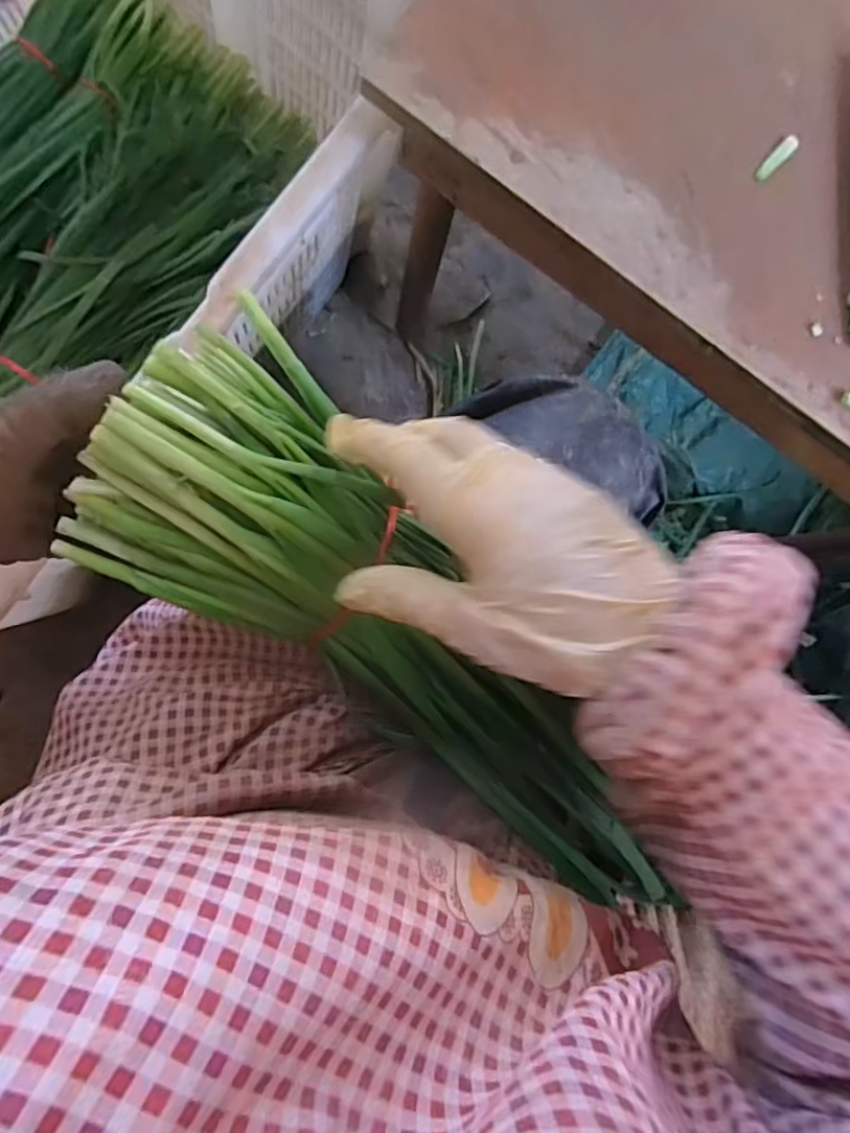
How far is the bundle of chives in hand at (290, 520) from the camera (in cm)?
31.8
